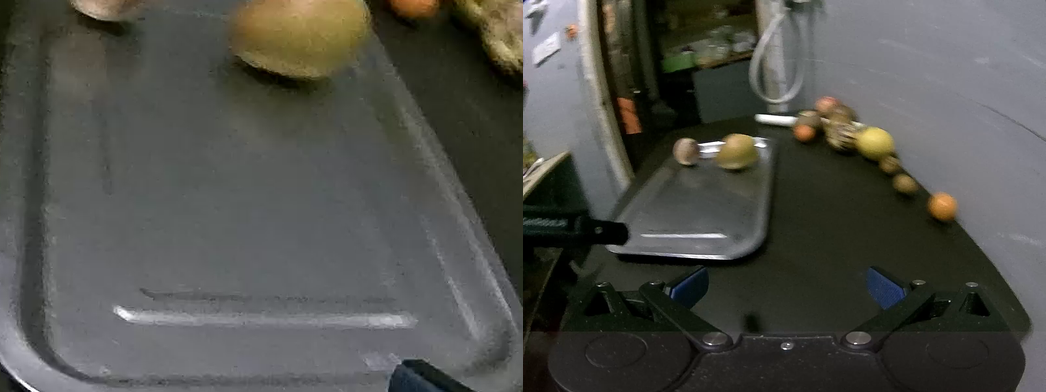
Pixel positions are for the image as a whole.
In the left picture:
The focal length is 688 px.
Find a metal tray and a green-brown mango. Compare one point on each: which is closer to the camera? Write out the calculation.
Metal tray: pixel (238, 225), depth ≈ 27.0 cm
Green-brown mango: pixel (300, 26), depth ≈ 32.0 cm
Depths: 27.0 < 32.0
Answer: metal tray
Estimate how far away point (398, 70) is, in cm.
39.0
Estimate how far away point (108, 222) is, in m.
0.256
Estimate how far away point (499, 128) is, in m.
0.374
